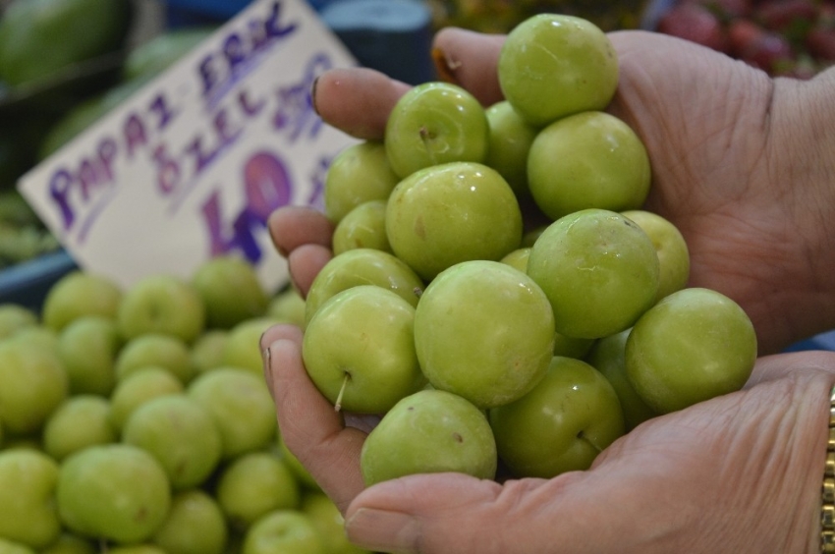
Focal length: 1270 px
Judge whether the shiny green plum @ (429, 439) lies more than 560 mm away from the camera. -> No
Give the depth of the green plum @ (483, 333) relative to the camera. Answer in millimeters. Digits only. -> 324
Give me the depth of the spot at (720, 430). Answer in millimeters. Digits only. -> 323
Kindly provide the distance between the spot at (768, 179) and the shiny green plum @ (429, 439). Answer in millimeters. Digits only. -> 190
What's the depth of the spot at (768, 179) in this frame, in millimeters? Digits only. -> 441
For this image, determine the depth of the spot at (441, 376). Answer in millimeters. Digits only. -> 329
I'd like the distance from the camera to the spot at (395, 437). Answer in millimeters. Digits only. -> 317
